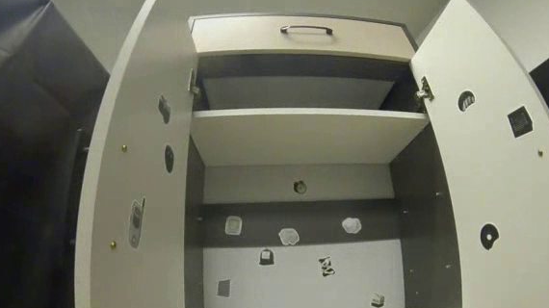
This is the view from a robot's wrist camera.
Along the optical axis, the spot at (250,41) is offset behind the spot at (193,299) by 101 millimetres.
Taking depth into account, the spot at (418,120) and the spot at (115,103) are 533 millimetres apart.
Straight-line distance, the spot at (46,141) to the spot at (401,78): 946 millimetres.
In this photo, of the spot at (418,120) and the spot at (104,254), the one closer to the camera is the spot at (104,254).
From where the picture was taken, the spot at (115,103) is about 234 millimetres away.
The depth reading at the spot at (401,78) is 664 millimetres.
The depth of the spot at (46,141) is 704 millimetres.
